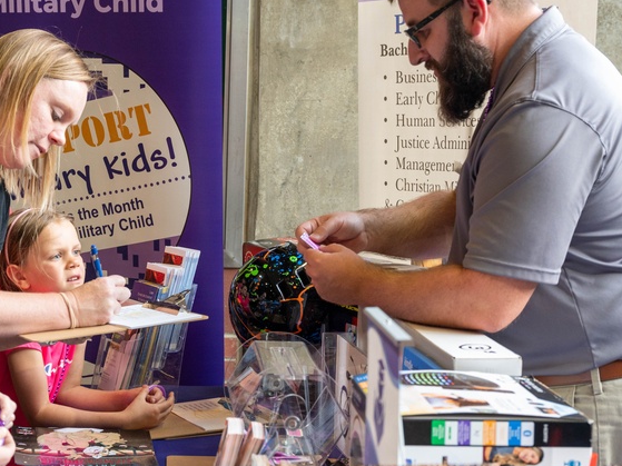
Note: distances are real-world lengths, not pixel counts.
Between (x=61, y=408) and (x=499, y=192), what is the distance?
101cm

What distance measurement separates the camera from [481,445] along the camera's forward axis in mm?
1058

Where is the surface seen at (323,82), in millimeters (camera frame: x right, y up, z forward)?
(51, 641, 4257)

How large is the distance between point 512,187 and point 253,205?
2941 mm

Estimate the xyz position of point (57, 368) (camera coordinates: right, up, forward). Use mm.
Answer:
(-563, -302, 2168)

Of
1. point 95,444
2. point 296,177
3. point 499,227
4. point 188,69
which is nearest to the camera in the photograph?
point 499,227

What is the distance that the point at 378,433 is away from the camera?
1096 millimetres

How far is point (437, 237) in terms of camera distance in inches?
88.4

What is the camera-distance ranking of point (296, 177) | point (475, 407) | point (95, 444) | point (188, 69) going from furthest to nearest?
1. point (296, 177)
2. point (188, 69)
3. point (95, 444)
4. point (475, 407)

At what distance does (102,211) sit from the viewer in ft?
10.2

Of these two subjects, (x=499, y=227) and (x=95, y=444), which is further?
(x=95, y=444)

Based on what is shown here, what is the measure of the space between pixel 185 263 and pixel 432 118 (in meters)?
1.26

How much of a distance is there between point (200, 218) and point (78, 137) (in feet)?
1.53

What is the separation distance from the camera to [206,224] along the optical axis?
121 inches

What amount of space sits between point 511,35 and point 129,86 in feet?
5.20

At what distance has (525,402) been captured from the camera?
111 cm

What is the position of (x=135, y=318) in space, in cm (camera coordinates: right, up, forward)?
(-33, -16, 183)

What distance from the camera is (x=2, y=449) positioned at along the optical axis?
4.43 ft

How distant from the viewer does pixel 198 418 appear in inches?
82.2

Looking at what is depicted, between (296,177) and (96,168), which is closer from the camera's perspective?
(96,168)

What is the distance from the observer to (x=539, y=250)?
1548 millimetres

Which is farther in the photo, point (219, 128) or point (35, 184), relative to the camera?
point (219, 128)

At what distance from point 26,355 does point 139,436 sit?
1.01 ft
